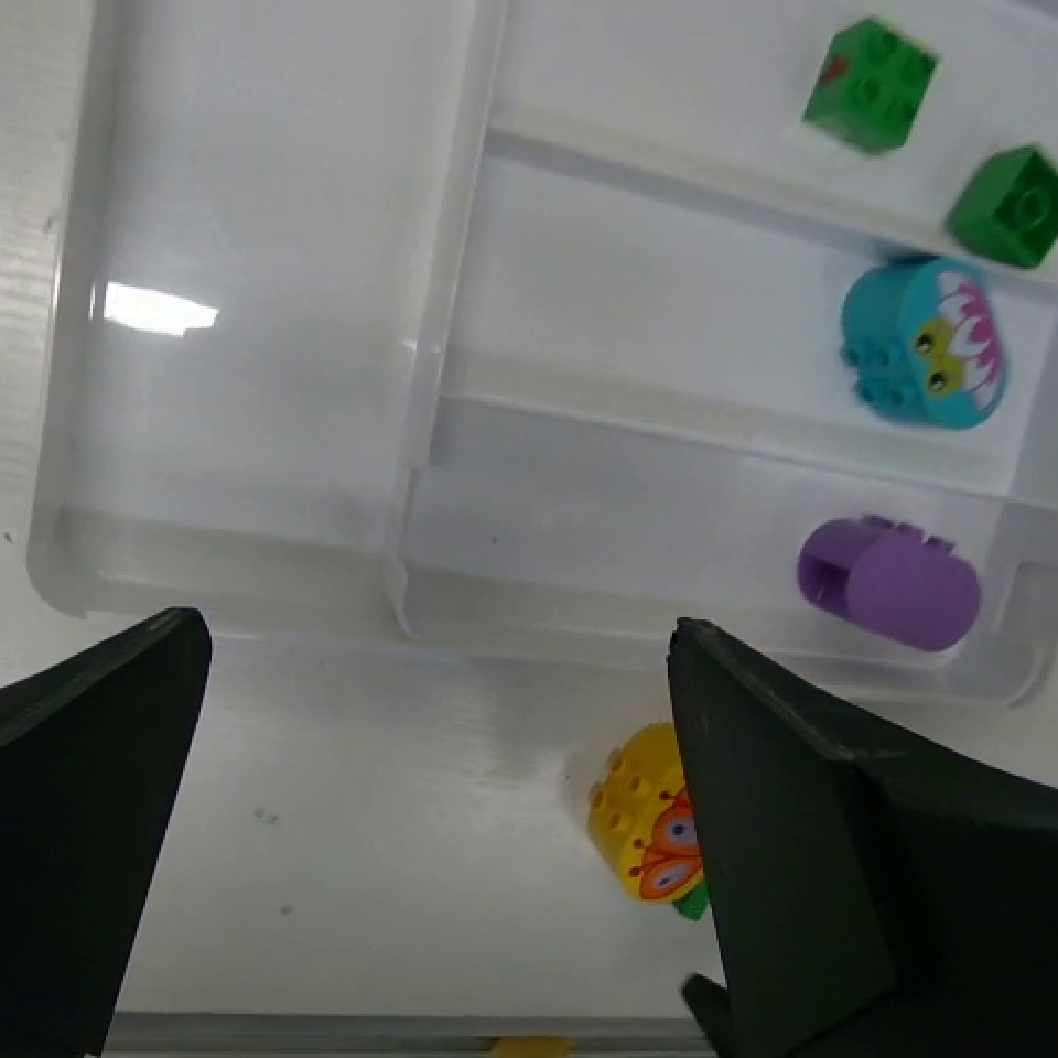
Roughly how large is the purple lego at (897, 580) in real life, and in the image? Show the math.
Physical span ≈ 6.9 cm
Opposite edges: (807, 542), (975, 614)
Span in pixels = √((975 - 807)² + (614 - 542)²) = 183 px
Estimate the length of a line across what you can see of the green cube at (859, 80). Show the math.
Physical span ≈ 3.6 cm
Opposite edges: (824, 66), (919, 106)
Span in pixels = √((919 - 824)² + (106 - 66)²) = 103 px
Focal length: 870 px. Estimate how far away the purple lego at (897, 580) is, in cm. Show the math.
Distance from the camera = focal length · physical span / span in pixels = 870 · 6.9 / 183 = 32.8 cm
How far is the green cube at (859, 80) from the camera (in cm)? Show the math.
Distance from the camera = focal length · physical span / span in pixels = 870 · 3.6 / 103 = 30.4 cm
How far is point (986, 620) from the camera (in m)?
0.37
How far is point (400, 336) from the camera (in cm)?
29.1
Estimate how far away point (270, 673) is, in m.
0.31
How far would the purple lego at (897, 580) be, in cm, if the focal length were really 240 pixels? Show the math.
Distance from the camera = focal length · physical span / span in pixels = 240 · 6.9 / 183 = 9.0 cm
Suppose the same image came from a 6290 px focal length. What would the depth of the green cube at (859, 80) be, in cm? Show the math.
Distance from the camera = focal length · physical span / span in pixels = 6290 · 3.6 / 103 = 219.8 cm
